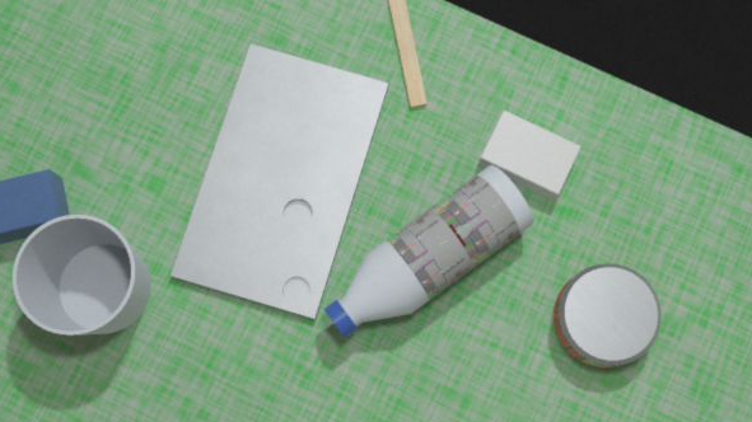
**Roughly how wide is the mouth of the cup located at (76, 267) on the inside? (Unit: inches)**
~3.5 inches.

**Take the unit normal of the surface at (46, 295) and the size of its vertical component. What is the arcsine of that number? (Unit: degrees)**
~6°.

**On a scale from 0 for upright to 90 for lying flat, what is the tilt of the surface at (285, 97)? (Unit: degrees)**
~90°.

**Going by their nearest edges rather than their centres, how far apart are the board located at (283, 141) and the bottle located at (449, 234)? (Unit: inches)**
~0.6 inches.

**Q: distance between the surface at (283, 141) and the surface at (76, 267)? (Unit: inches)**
~8.1 inches.

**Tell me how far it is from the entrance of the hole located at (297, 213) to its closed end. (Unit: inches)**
~0.2 inches.

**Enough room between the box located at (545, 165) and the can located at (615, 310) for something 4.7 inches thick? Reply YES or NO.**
NO.

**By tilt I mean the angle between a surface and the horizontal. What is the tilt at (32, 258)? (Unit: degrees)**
~85°.

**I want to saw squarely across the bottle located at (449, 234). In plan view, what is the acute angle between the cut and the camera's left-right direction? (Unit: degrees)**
~56°.

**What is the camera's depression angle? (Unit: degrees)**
~78°.

